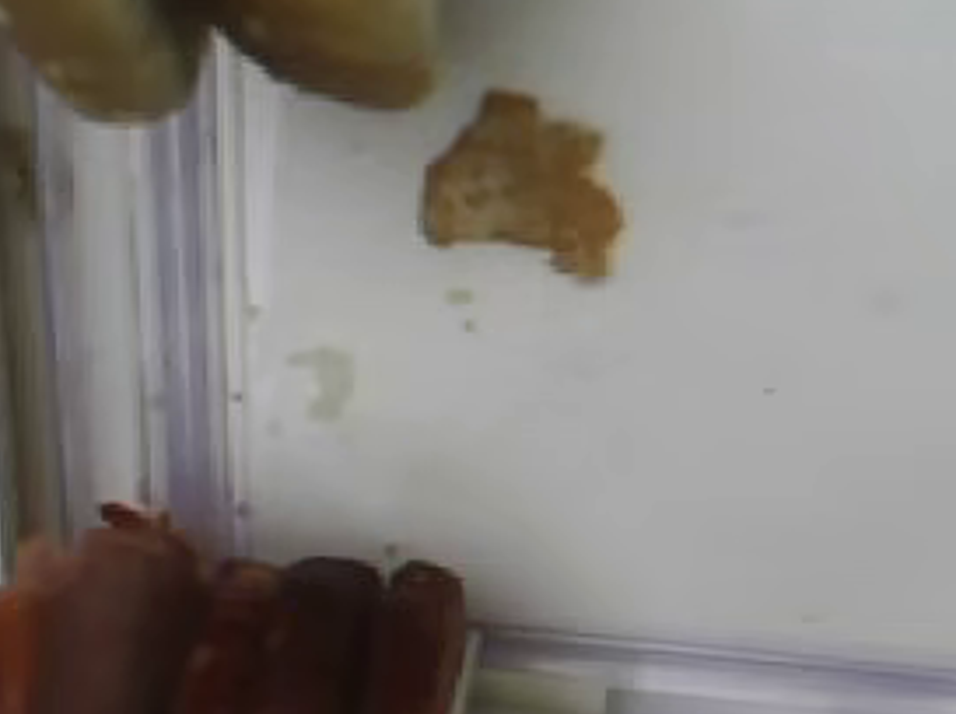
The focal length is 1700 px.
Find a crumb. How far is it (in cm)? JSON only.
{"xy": [509, 180], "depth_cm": 21.9}
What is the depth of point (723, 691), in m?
0.238
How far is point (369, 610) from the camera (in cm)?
20.2
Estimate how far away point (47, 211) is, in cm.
23.1
